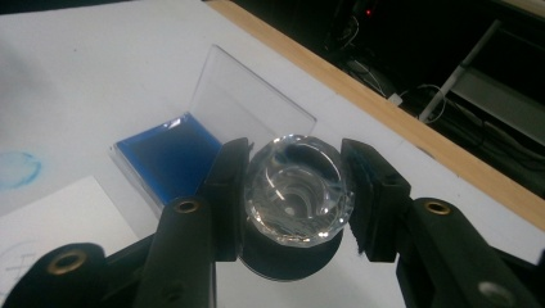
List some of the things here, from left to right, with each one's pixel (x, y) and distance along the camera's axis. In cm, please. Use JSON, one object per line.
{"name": "blue ink pad", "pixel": [18, 170], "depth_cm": 25.0}
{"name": "white paper sheet", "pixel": [80, 212], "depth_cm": 23.5}
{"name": "blue ink pad", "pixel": [174, 158], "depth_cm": 27.4}

